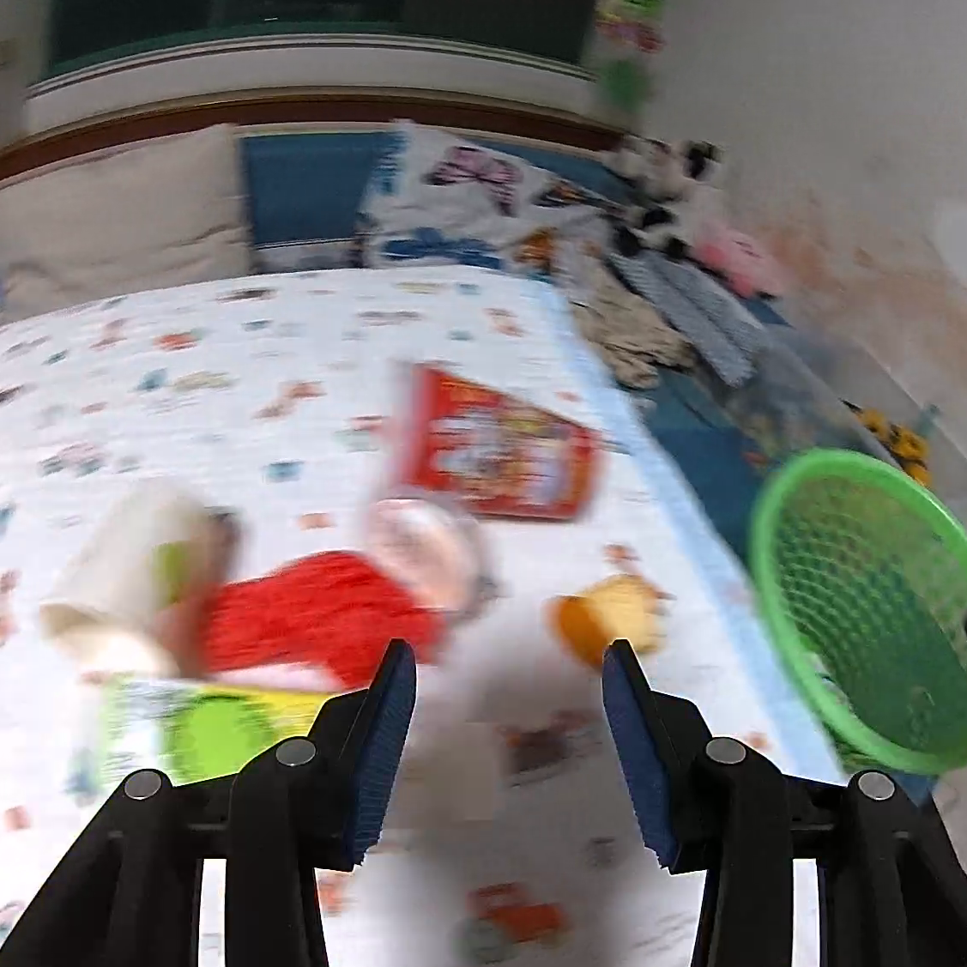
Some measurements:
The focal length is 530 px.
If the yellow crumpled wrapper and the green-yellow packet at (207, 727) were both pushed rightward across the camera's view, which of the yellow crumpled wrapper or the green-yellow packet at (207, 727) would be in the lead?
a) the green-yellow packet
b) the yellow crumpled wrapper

b) the yellow crumpled wrapper

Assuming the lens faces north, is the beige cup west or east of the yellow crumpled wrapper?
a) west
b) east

a) west

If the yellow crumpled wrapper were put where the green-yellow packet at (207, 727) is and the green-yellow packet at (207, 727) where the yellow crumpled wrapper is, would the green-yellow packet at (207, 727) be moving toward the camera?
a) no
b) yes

a) no

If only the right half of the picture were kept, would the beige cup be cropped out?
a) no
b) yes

b) yes

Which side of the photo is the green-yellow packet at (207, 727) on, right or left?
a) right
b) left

b) left

